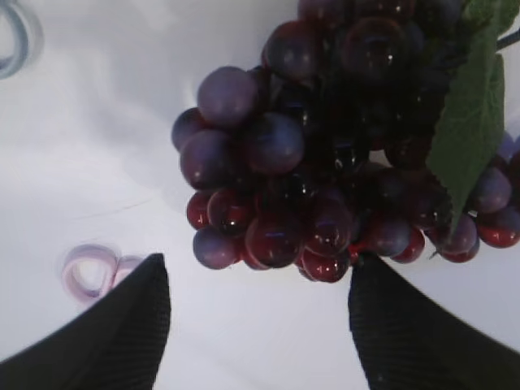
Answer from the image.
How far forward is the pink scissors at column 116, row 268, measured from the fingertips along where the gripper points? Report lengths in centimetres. approx. 7.9 cm
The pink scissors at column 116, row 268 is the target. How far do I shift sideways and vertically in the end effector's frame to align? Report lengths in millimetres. left 75 mm, then down 60 mm
